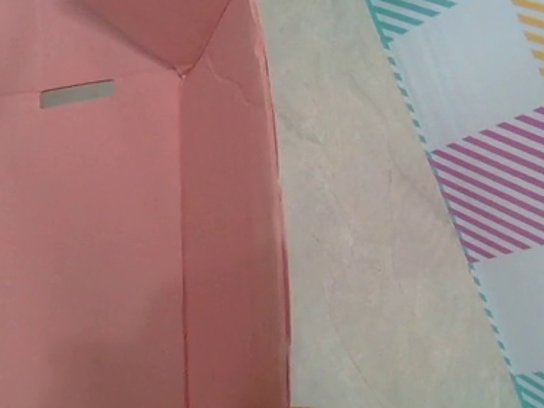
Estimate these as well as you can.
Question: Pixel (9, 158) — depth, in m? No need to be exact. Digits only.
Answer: 0.15

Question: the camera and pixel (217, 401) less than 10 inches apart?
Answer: yes

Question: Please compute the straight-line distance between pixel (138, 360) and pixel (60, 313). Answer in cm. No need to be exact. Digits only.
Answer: 2

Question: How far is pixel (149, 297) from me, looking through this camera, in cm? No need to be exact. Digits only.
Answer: 13

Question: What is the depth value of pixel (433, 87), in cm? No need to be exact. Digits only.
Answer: 42

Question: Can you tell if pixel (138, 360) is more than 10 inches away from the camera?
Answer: no

